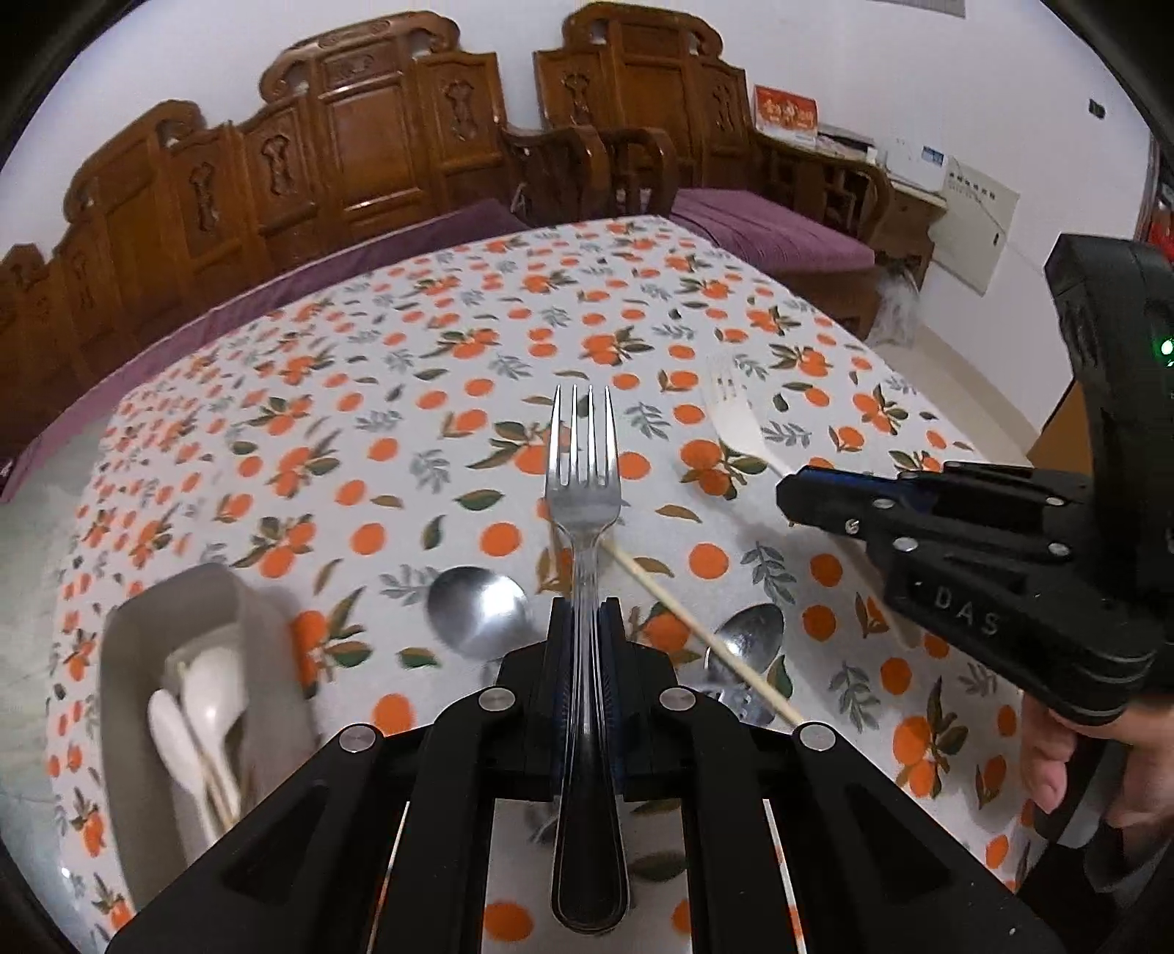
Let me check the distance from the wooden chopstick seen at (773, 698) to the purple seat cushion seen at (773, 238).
~91.0 cm

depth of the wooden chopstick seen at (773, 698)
~17.8 cm

